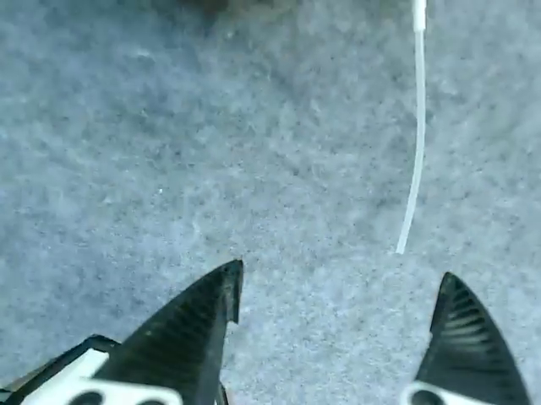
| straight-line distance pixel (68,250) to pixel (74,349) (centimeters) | 5.1 |
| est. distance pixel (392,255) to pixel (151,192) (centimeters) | 11.6 |
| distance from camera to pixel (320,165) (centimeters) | 17.0 |
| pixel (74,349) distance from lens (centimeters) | 18.3 |
